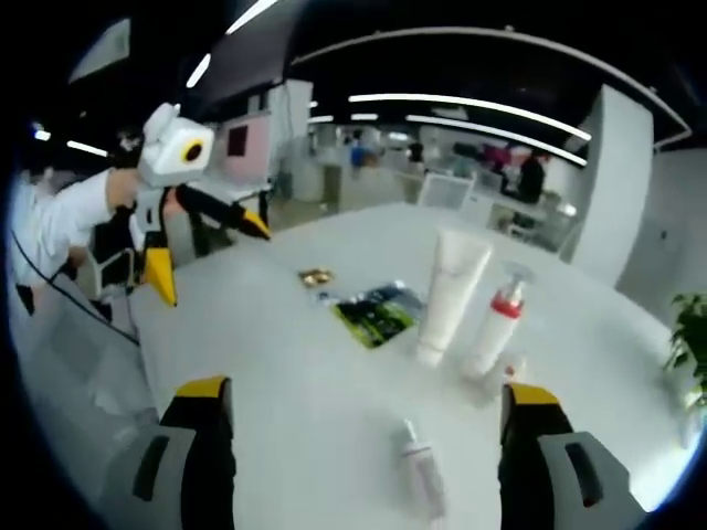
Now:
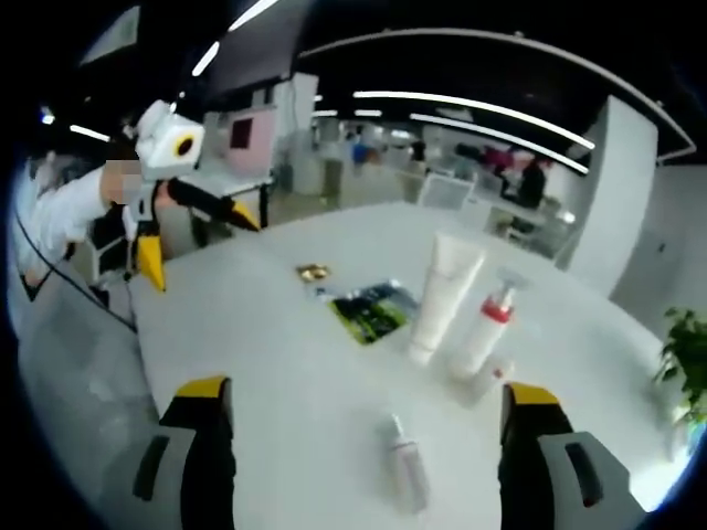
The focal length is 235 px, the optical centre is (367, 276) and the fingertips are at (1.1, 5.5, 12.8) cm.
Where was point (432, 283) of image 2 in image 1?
[438, 281]
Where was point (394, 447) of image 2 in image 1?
[407, 453]
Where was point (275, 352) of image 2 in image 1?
[279, 359]
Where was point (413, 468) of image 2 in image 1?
[428, 475]
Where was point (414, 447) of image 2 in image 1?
[429, 453]
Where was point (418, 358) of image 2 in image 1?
[426, 359]
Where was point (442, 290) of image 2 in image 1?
[449, 288]
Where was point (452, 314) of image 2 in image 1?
[460, 311]
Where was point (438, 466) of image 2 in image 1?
[452, 471]
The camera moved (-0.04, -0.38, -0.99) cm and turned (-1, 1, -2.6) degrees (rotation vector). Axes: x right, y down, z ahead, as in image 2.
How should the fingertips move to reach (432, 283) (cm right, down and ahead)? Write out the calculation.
Match in image 1: (438, 281)
Lens distortion: small
Without the rotation = (438, 281) rotated by (1, -1, 2.6) degrees = (433, 280)
Parallax in y = 280 − 283 = -3 px, too small to triangulate
Depth ≈ 26.5 cm
Right of the camera ≈ 7.5 cm
Down from the camera ≈ 0.8 cm
Offset = (right, down, depth) − fingertips = (7.5, 0.8, 26.5) − (1.1, 5.5, 12.8) = (6.4, -4.7, 13.7) cm
Would the fingertips close on that exact spot? no
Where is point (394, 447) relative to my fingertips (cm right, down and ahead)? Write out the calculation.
Match in image 1: (407, 453)
Lens distortion: too large to triangulate
Depth ≈ 19.1 cm
Right of the camera ≈ 2.8 cm
Down from the camera ≈ 17.4 cm
Offset = (right, down, depth) − fingertips = (2.8, 17.4, 19.1) − (1.1, 5.5, 12.8) = (1.7, 11.9, 6.3) cm
Would the fingertips close on that exact spot? no
